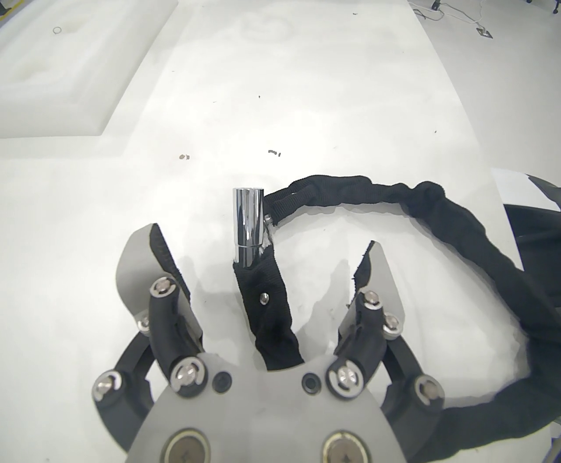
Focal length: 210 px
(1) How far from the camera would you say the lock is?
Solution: 122 millimeters
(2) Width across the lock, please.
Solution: 19 millimeters
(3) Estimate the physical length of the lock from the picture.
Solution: 46 millimeters
